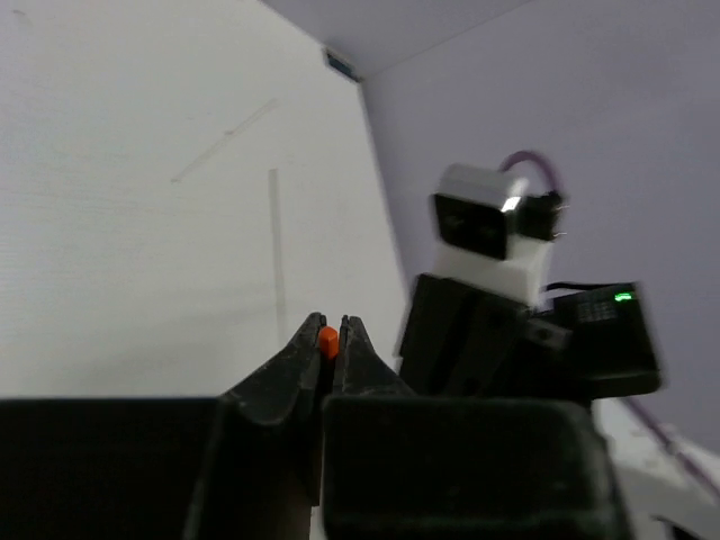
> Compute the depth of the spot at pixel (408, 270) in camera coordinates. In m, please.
0.880
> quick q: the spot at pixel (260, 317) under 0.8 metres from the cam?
yes
